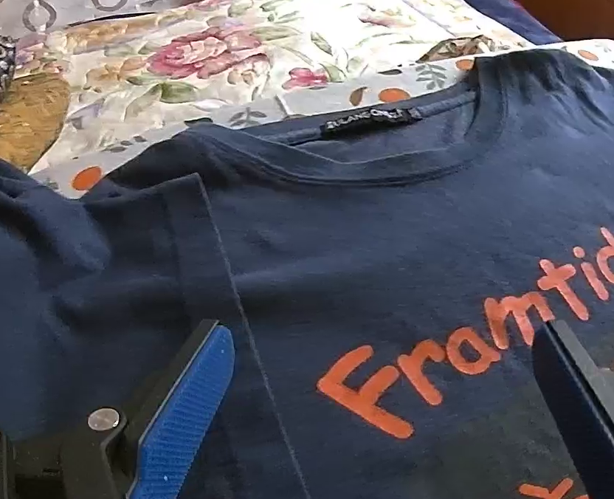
Seen from the camera, pixel (337, 365) lies at a depth of 0.160 m.
The segment joining pixel (337, 365) and pixel (54, 53) has a length of 1.165 m.
In this image, the depth of pixel (54, 53) is roughly 0.959 m.
The distance between the lens and pixel (252, 488) is 0.131 m.
The photo places pixel (607, 350) at a depth of 0.149 m.
In this photo, of pixel (277, 350) and pixel (397, 238), the more distant one is pixel (397, 238).
